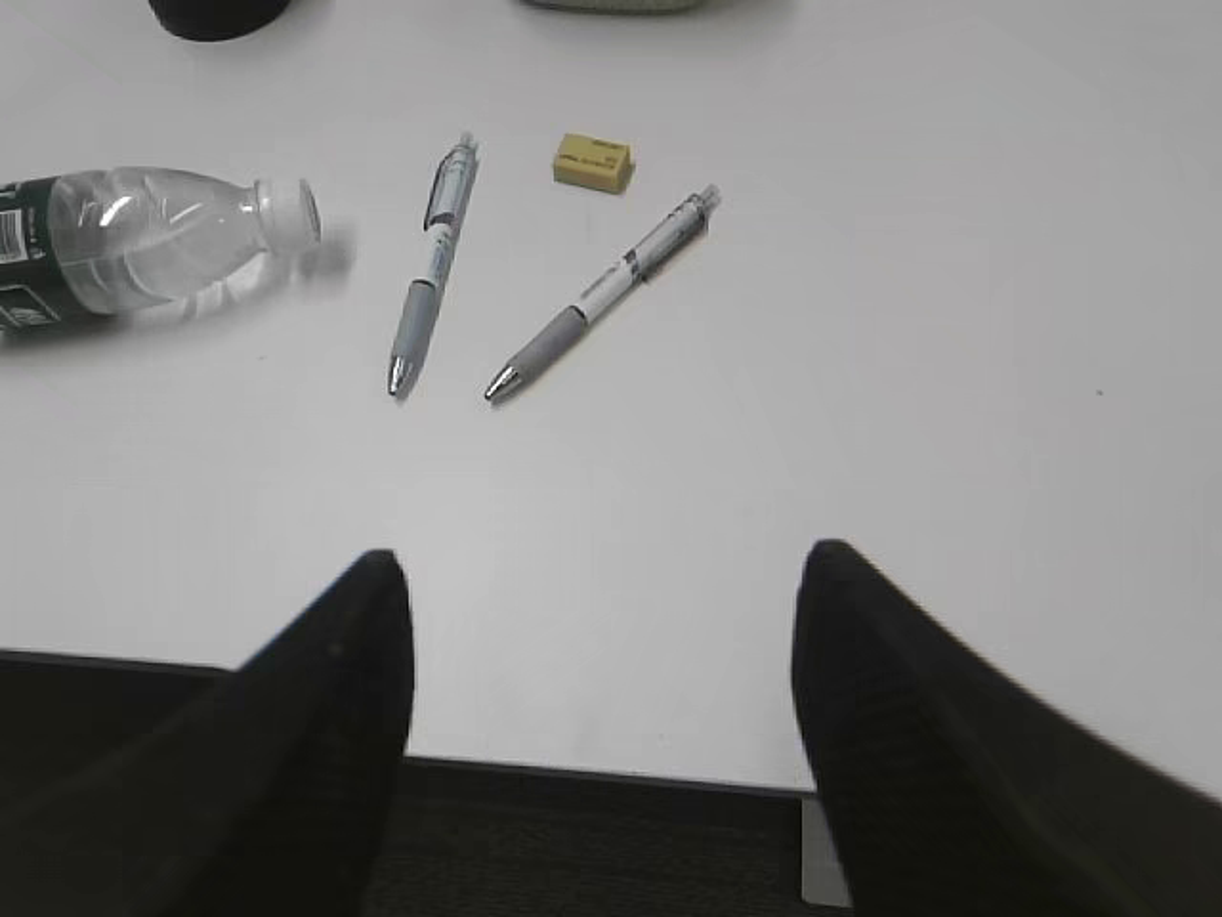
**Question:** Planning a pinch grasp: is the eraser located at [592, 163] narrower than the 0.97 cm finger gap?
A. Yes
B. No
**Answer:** B.

